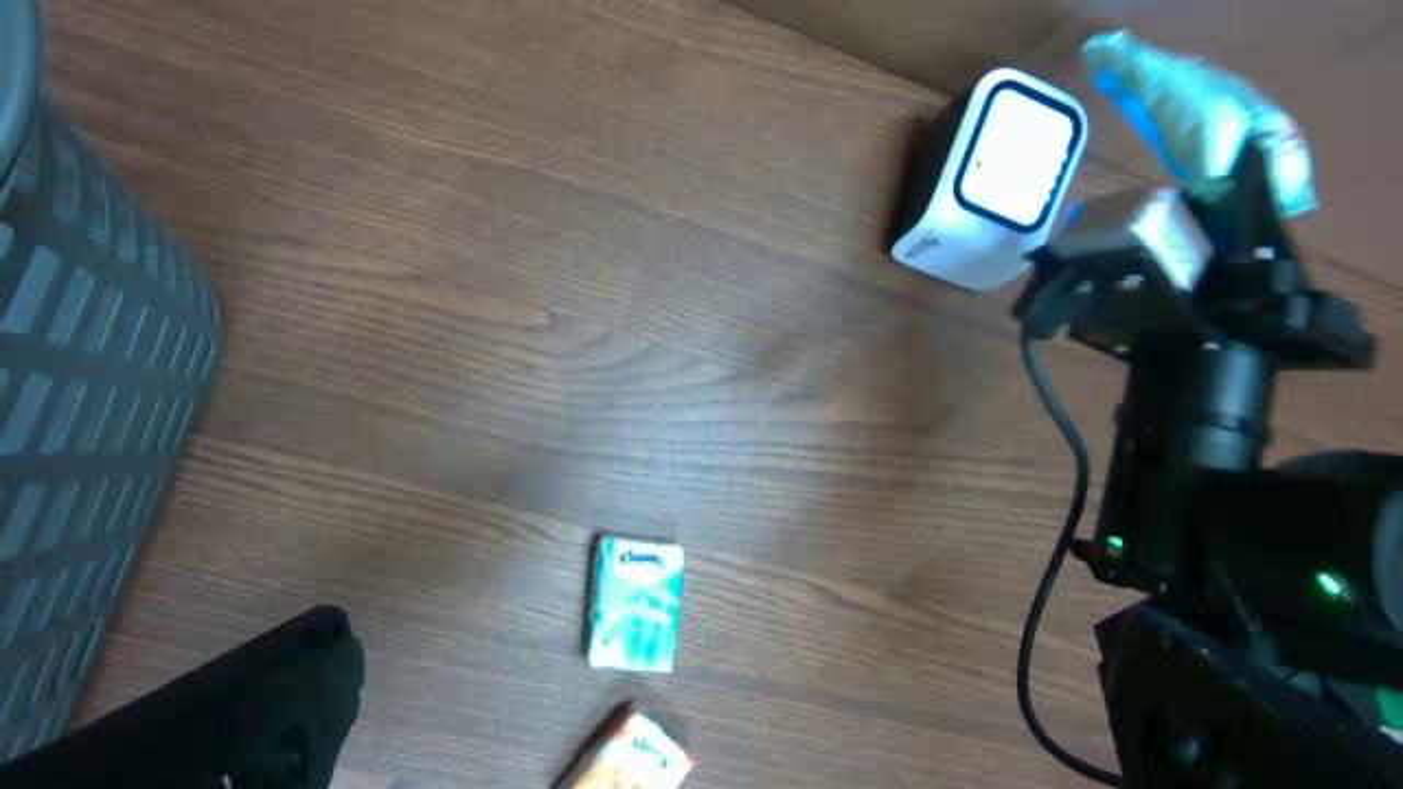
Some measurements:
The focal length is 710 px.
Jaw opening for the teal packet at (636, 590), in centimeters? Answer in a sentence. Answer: The teal packet at (636, 590) is roughly 5.4 cm across.
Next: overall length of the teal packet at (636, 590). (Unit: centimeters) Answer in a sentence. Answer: The length of the teal packet at (636, 590) is about 7.6 cm.
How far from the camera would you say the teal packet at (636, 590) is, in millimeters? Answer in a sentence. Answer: Looking through the camera, the teal packet at (636, 590) is about 418 mm away.
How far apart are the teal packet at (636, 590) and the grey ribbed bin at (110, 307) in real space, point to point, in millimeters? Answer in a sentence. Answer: Taking depth into account, the teal packet at (636, 590) and the grey ribbed bin at (110, 307) are 280 mm apart.
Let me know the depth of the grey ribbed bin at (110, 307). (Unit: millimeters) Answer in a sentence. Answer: The range from the camera to the grey ribbed bin at (110, 307) is 247 mm.
